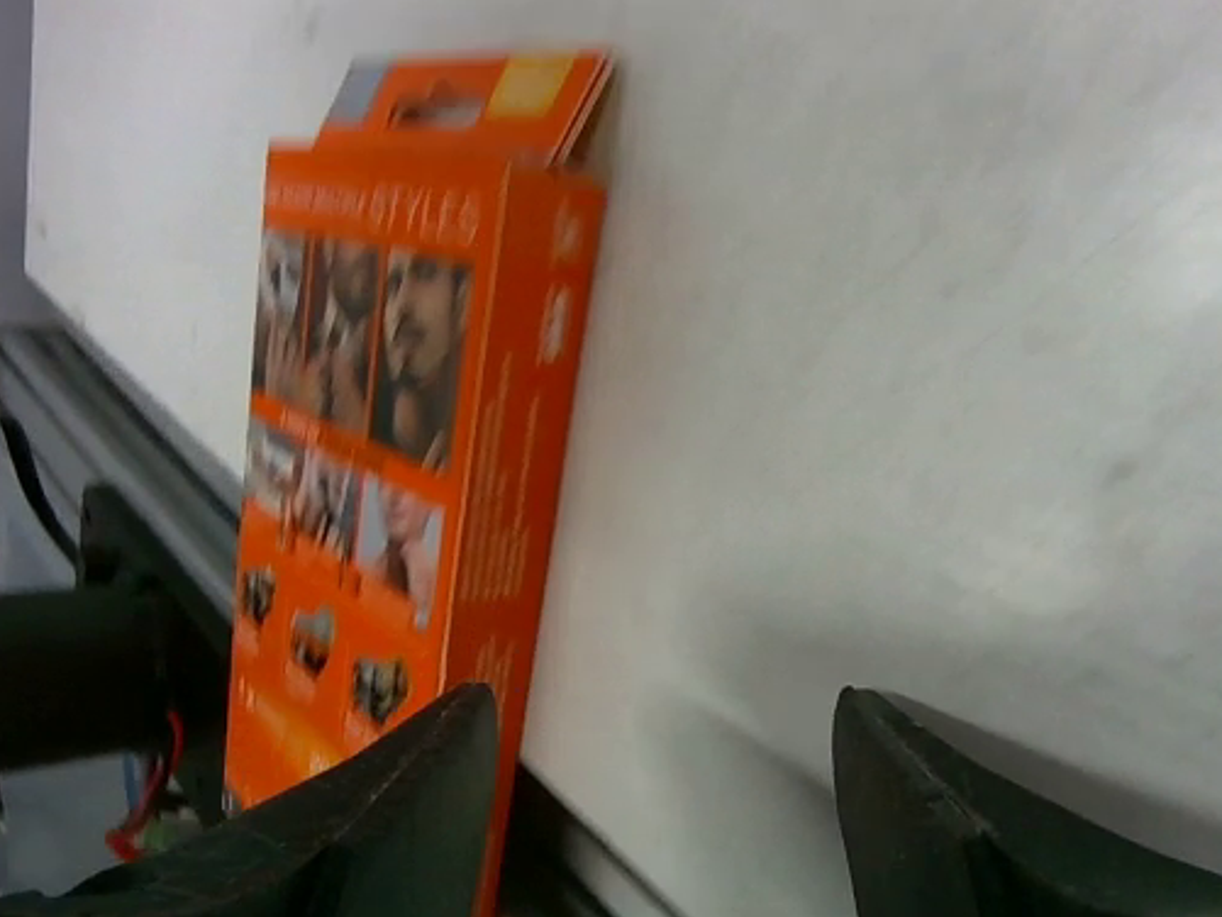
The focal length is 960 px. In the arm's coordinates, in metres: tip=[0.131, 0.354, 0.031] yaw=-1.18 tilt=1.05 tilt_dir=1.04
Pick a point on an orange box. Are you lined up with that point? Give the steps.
Orange box: pixel (430, 245)
Going straight down, the gripper lands at: (752, 670)
Offset right in the image ≈ -0.059 m
Offset up in the image ≈ 0.076 m
Image right, in the arm's axes = (cos(yaw), sin(yaw)) = (cos(-1.18), sin(-1.18)) = (0.381, -0.925)
Image up, in the arm's axes = (-sin(yaw), cos(yaw)) = (0.925, 0.381)
Move = offset right * image right + offset up * image up = -0.059 * (0.381, -0.925) + 0.076 * (0.925, 0.381) = (0.048, 0.084) m
Goal = tip + move = (0.131, 0.354) + (0.048, 0.084) = (0.179, 0.438) m
Length of the move = sqrt(0.048^2 + 0.084^2) = 0.097 m
Lined up (within 0.02 m)? 0.097 >= 0.02, so no
